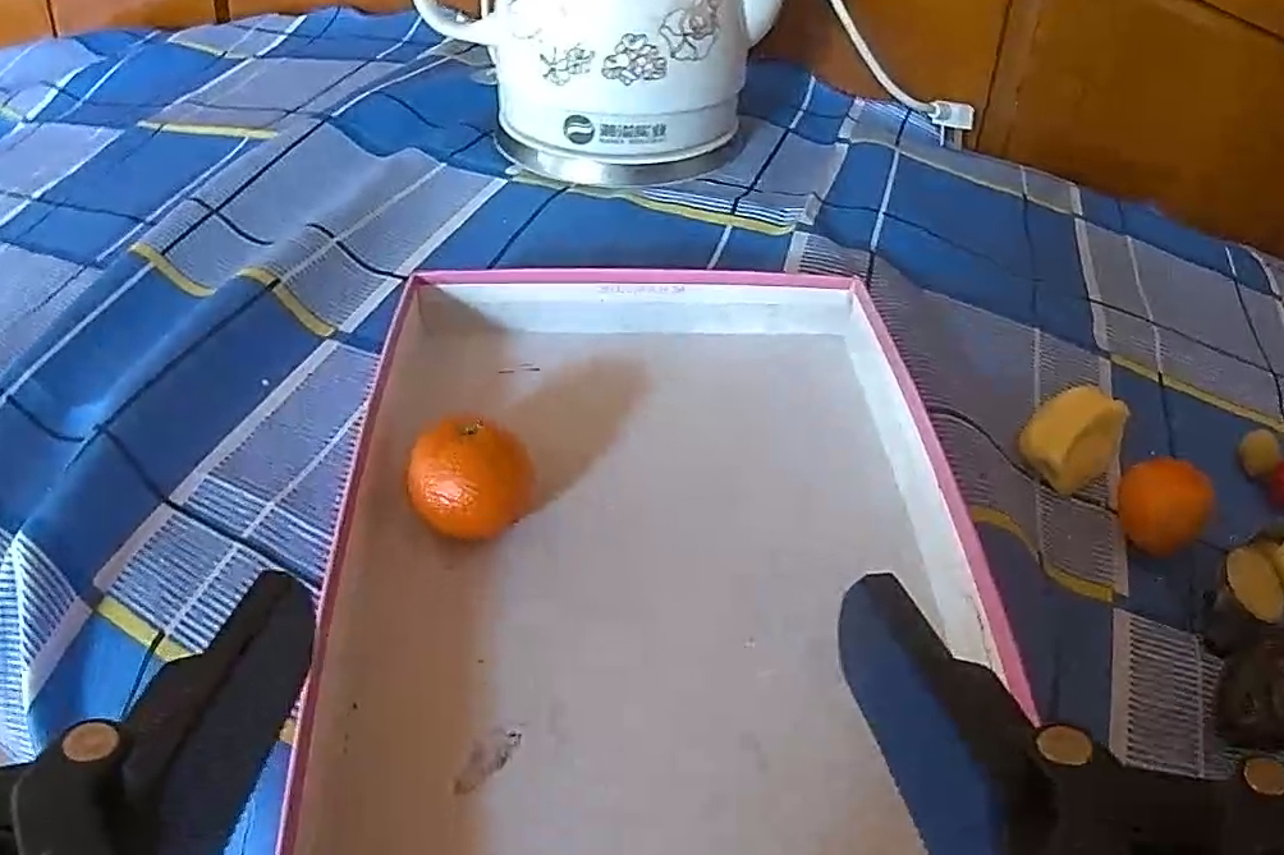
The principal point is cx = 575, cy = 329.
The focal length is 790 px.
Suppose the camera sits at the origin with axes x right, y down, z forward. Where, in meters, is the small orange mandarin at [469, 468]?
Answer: (-0.031, 0.031, 0.230)
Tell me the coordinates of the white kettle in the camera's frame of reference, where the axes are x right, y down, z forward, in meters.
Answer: (0.024, -0.173, 0.381)
